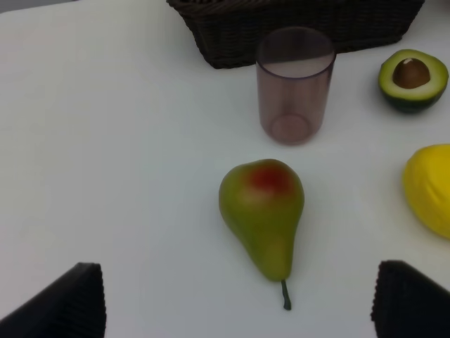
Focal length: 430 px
gripper opening for the cup (cm):
6.6
the cup real-world length (cm):
11.1
the pear depth value (cm):
33.3
the avocado width (real) (cm):
6.3
more remote of the avocado and the cup:
avocado
